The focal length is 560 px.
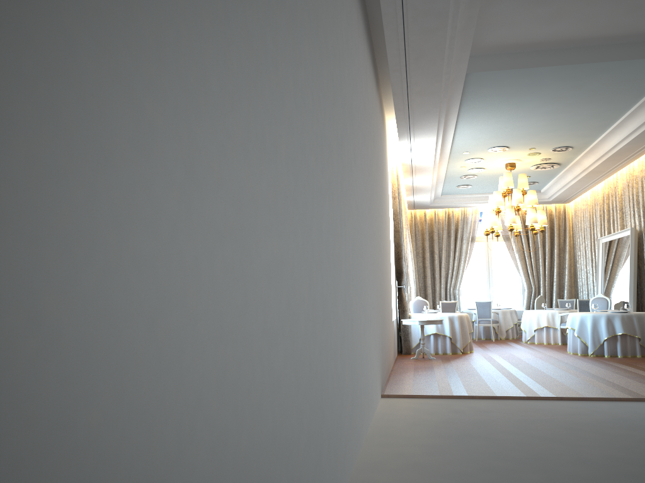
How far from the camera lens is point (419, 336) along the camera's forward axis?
11.9 metres

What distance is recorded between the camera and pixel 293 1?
95.9 inches

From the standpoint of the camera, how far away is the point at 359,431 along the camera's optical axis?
440 centimetres

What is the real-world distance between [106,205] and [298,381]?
1536 mm

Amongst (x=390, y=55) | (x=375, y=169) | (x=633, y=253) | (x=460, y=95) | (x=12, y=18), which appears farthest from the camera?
(x=633, y=253)

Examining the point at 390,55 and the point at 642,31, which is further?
the point at 642,31

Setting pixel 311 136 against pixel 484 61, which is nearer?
pixel 311 136

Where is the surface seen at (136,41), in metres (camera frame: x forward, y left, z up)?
(1.04, 0.34, 0.37)

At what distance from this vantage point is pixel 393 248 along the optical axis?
11.8 metres

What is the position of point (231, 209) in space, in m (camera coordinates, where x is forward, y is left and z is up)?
(1.54, 0.25, 0.09)

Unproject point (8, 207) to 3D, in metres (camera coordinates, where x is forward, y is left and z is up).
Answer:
(0.70, 0.39, 0.04)

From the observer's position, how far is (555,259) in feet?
56.4

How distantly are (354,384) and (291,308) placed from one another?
85.8 inches

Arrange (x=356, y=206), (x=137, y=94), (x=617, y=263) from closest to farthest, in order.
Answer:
(x=137, y=94), (x=356, y=206), (x=617, y=263)

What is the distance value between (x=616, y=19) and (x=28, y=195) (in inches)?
309

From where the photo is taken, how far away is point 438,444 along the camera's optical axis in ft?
15.0

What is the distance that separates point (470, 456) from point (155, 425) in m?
3.69

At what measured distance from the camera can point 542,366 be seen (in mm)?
9425

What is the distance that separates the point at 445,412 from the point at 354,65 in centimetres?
364

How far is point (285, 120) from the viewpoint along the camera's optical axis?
2.22m

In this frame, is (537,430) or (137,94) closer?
(137,94)

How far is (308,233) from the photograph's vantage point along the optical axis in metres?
2.62

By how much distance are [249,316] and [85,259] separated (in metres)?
0.85
